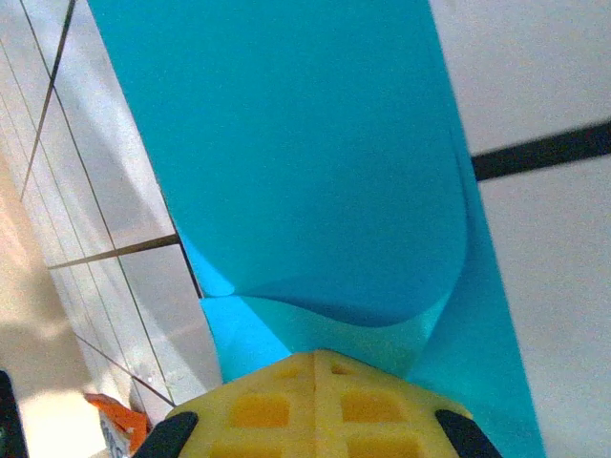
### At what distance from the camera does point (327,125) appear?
About 7.2 cm.

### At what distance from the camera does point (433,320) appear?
About 6.8 cm.

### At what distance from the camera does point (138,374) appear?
About 28.2 cm.

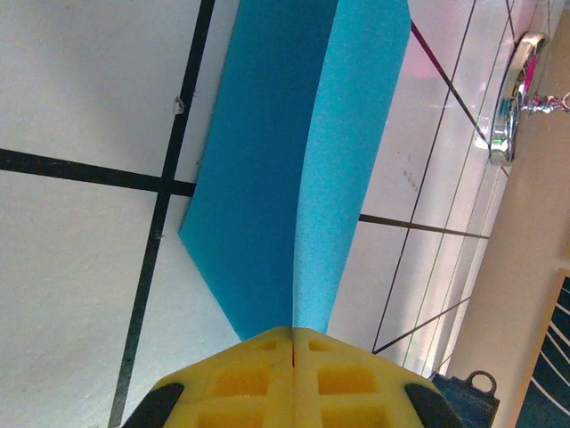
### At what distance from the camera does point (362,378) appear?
About 6.9 cm.

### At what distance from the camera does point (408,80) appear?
About 18.9 cm.

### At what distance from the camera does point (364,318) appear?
About 23.1 cm.

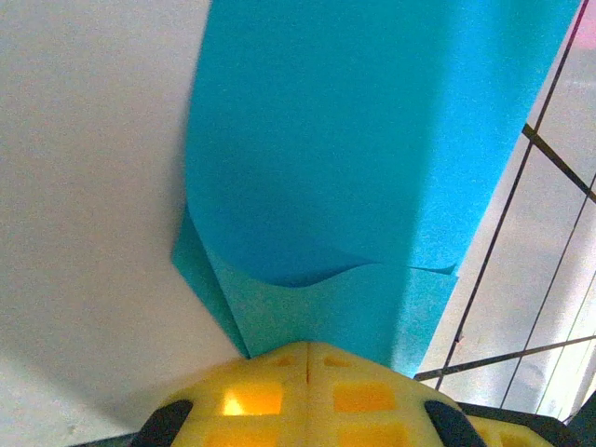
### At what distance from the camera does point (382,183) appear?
About 9.2 cm.

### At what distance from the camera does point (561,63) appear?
About 13.7 cm.

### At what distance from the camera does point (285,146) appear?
About 7.1 cm.

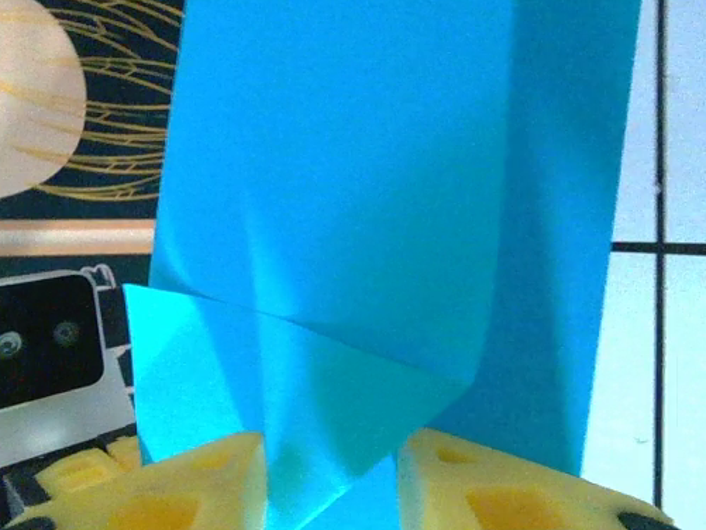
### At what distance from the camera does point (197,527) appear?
About 6.2 cm.

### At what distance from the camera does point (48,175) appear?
About 65.2 cm.

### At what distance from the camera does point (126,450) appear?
About 16.9 cm.

